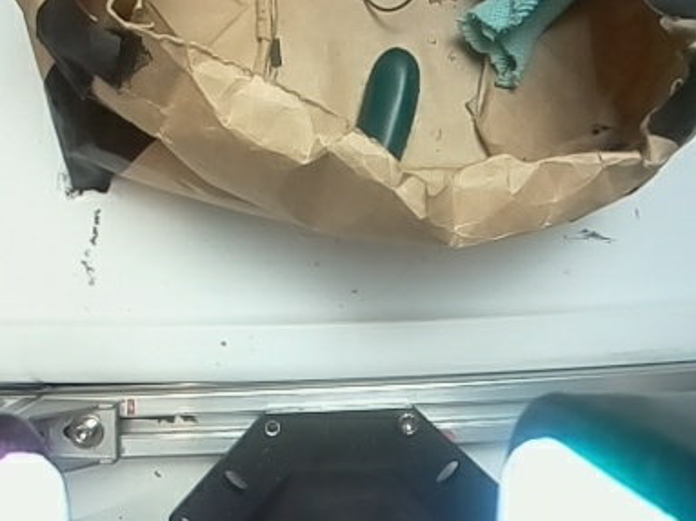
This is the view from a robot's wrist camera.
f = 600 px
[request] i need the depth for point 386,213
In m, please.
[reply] 0.208 m.
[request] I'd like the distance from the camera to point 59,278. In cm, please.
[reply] Close to 28.1 cm.
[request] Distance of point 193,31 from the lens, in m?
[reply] It's about 0.283 m away.
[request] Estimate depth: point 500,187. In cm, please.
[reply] It's 20.5 cm away.
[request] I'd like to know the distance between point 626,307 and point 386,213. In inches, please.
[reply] Estimated: 6.2 in.
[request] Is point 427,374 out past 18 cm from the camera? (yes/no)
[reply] Yes.
